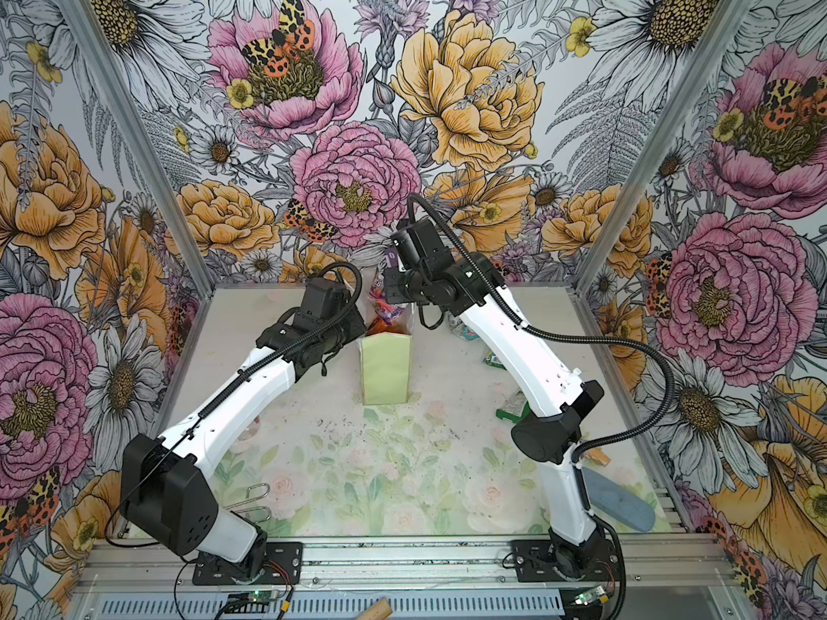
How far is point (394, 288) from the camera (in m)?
0.691
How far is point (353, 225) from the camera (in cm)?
110.3
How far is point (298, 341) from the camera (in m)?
0.569
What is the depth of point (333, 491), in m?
0.842
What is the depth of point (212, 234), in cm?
113.8
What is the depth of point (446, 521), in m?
0.806
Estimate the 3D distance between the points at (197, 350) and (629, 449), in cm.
111.9
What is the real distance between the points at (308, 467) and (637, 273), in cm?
95.4
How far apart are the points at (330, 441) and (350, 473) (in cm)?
8.9
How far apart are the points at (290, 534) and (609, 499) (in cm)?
65.4
